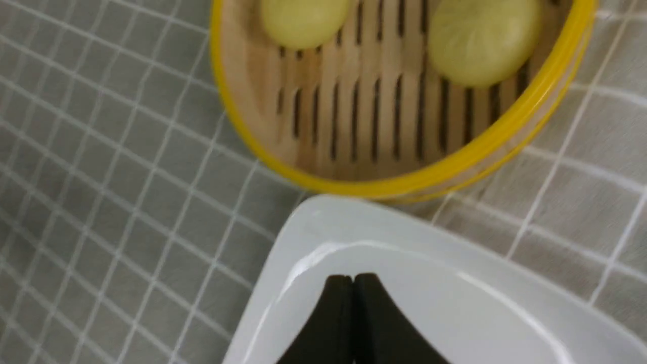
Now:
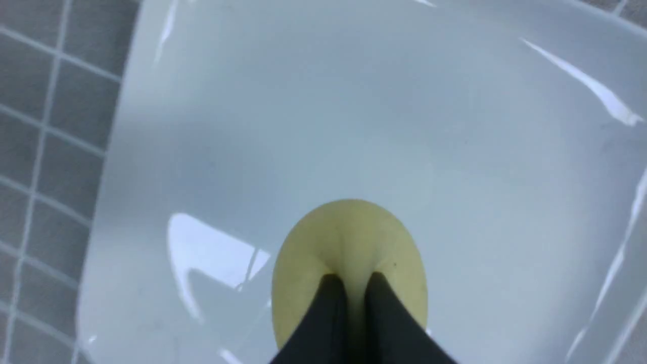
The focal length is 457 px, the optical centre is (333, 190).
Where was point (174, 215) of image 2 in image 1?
out of view
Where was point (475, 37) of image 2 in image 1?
[498, 292]
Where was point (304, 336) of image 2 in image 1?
on the gripper
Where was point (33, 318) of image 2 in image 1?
out of view
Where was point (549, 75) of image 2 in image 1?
[553, 327]
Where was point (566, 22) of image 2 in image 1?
[559, 294]
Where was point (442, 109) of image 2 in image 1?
[476, 338]
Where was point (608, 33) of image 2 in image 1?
[589, 306]
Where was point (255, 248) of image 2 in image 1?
out of view
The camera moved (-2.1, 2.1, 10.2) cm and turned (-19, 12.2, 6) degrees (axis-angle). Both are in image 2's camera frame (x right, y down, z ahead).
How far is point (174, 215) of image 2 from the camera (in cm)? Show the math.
In image 1: out of view, so can't triangulate
Depth: about 24.3 cm
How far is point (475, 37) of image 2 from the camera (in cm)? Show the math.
In image 1: (498, 292)
Lens distortion: small
With the camera's turn undone = (498, 292) rotated by (19, -12.2, -6) degrees = (394, 125)
Disparity in y = 125 - 37 = 88 px
Pixels from centre = 125 - 190 = -65 px
Depth = (focal length * move down - pixels from centre * move ahead) / disparity = (457 * 2.1 - (-65) * 10.2) / 88 = (959.7 - (-663)) / 88 = 1622.7 / 88 = 18.4 cm
